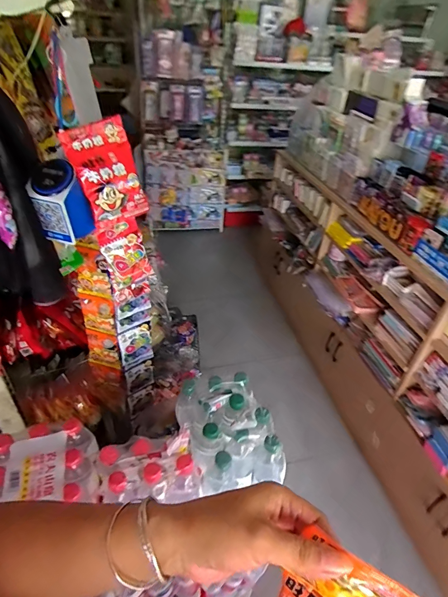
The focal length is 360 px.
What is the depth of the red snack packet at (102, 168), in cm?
62.9
